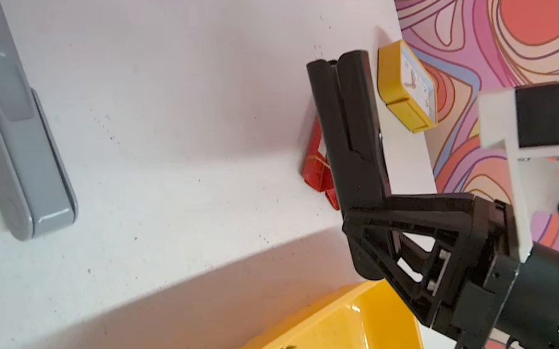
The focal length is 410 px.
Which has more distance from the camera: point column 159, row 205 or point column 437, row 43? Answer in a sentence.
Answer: It would be point column 437, row 43.
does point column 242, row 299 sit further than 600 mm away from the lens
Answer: no
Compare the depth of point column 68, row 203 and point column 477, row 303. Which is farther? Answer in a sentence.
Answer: My answer is point column 68, row 203.
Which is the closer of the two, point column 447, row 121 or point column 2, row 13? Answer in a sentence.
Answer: It looks like point column 2, row 13 is nearer.
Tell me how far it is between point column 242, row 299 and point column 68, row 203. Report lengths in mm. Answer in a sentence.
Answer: I get 164 mm.
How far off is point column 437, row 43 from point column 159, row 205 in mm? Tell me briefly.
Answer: Close to 660 mm.
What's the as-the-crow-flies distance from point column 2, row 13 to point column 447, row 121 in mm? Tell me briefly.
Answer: Roughly 718 mm in a straight line.
